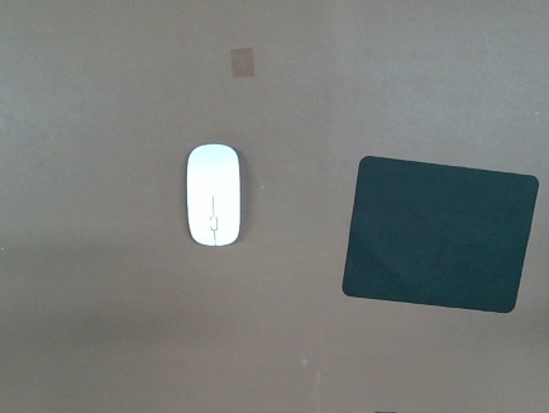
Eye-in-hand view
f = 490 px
How far does the camera sit from the spot at pixel (x=345, y=84)? Answer: About 0.549 m
What's the camera's distance to the spot at pixel (x=233, y=127)? Answer: About 0.550 m
Where along the depth axis is the spot at pixel (x=458, y=190), counting from the camera? Answer: About 0.561 m
In this picture, how far from the camera is the spot at pixel (x=507, y=300)? Answer: About 0.575 m
Please report the distance between the lens and the spot at pixel (x=395, y=114). Answer: About 0.553 m
Find the depth of the spot at pixel (x=235, y=100). Answer: About 0.548 m
More than 0.3 m between the camera and the spot at pixel (x=378, y=171)? Answer: Yep
